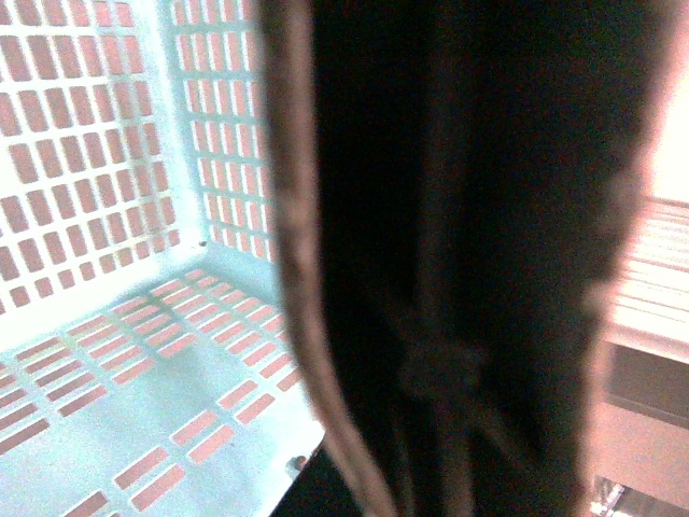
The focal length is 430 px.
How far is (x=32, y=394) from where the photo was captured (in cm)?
23.7

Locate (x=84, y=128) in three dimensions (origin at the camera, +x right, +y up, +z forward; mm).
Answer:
(-159, 83, 261)

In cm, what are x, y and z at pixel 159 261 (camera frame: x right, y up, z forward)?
(-14.0, 0.3, 32.6)

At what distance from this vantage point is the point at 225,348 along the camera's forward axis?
0.272 metres

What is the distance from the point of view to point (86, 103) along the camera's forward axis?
257mm

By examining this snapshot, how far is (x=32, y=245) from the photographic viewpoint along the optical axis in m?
0.260

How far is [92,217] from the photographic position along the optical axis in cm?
28.1

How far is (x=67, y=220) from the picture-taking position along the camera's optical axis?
270mm

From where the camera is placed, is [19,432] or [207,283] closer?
[19,432]

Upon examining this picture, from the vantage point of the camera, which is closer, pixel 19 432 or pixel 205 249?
pixel 19 432

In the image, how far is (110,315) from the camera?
0.964ft

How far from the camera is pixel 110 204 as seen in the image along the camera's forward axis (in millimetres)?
287

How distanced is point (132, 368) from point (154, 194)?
0.407ft

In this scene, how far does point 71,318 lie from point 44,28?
0.571 ft

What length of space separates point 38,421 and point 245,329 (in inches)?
4.77

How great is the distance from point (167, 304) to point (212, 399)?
0.313 feet

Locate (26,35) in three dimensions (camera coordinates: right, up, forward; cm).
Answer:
(-17.0, 12.3, 22.9)

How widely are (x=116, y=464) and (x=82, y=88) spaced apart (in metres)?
0.212

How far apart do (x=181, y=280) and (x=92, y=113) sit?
12.9 centimetres

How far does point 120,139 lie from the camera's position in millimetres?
278
